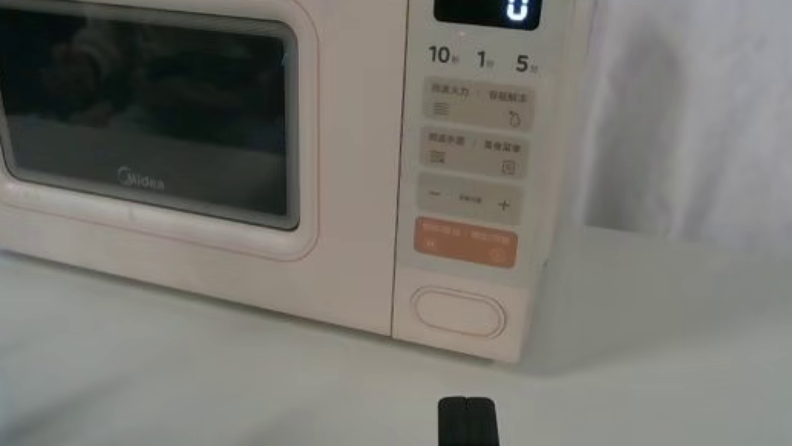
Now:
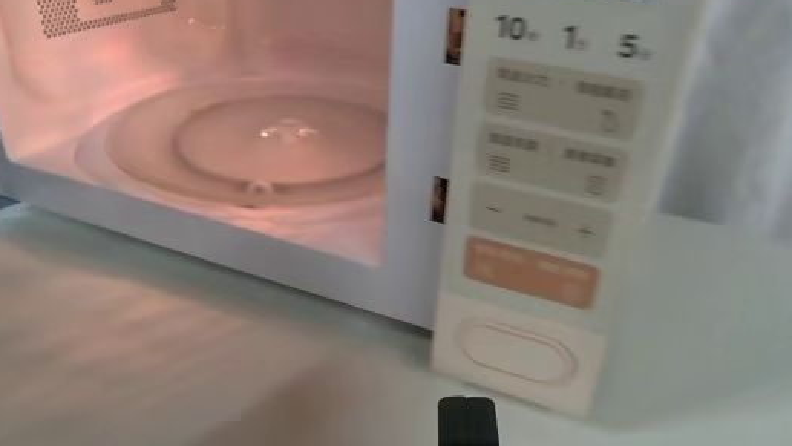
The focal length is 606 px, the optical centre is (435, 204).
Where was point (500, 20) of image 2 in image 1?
[431, 49]
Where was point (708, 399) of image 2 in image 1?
[618, 353]
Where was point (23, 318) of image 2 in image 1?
[36, 319]
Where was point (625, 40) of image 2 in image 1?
[520, 59]
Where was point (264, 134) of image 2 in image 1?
hidden
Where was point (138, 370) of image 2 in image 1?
[144, 352]
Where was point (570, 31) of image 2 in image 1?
[481, 55]
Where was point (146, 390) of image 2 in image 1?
[152, 366]
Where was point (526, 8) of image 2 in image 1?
[449, 40]
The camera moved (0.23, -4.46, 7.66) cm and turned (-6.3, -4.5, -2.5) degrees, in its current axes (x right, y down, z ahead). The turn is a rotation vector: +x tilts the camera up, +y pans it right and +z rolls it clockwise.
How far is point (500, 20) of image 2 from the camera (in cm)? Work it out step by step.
Match in image 1: (431, 49)
Lens distortion: small
Corrected for the turn = (431, 49) rotated by (6.3, 4.5, 2.5) degrees = (488, -24)
Disparity in y = -24 - 20 = -44 px
Pixels from centre = -24 - 204 = -228 px
Depth = (focal length × move down - pixels from centre × move ahead) / disparity = (606 × (-4.46) - (-228) × 7.66) / (-44) = (-2702.76 - (-1746.48)) / (-44) = -956.28 / (-44) = 21.7 cm
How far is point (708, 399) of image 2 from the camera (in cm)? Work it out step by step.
Match in image 1: (618, 353)
Lens distortion: small
Corrected for the turn = (618, 353) rotated by (6.3, 4.5, 2.5) degrees = (661, 296)
Disparity in y = 296 - 399 = -103 px
Pixels from centre = 296 - 204 = 92 px
Depth = (focal length × move down - pixels from centre × move ahead) / disparity = (606 × (-4.46) - 92 × 7.66) / (-103) = (-2702.76 - 704.72) / (-103) = -3407.48 / (-103) = 33.1 cm
